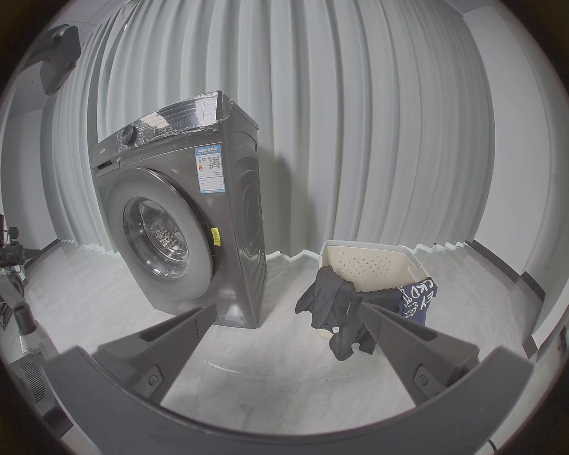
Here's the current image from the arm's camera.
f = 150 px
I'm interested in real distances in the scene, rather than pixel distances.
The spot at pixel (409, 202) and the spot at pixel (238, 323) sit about 125.4 cm from each other.
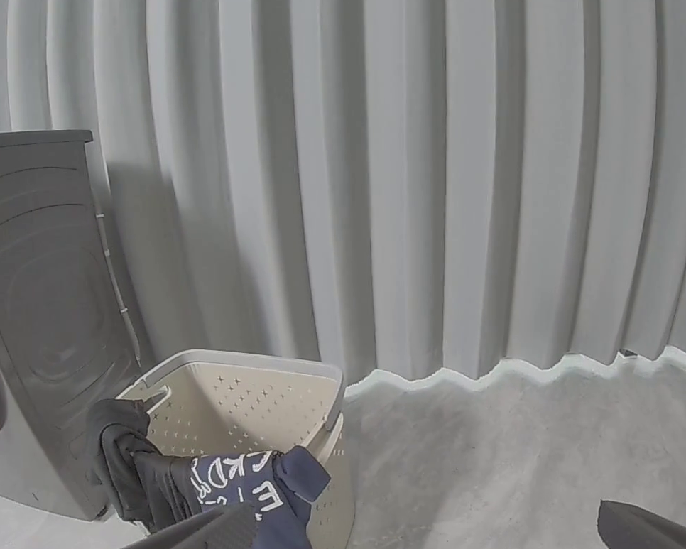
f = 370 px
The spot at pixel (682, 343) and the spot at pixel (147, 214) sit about 183.6 cm from each other.
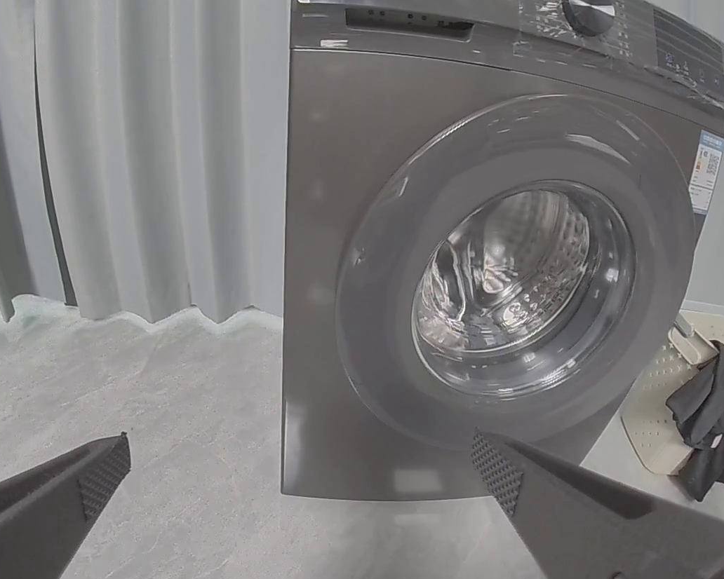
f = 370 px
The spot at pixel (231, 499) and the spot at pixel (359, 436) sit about 29.8 cm from each other.
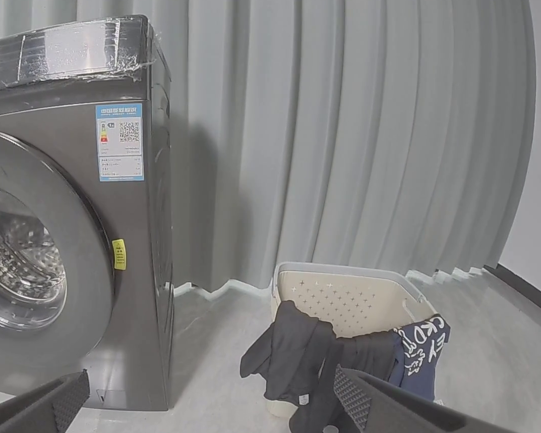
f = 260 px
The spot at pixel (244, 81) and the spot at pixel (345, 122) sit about 44.1 cm from each other.
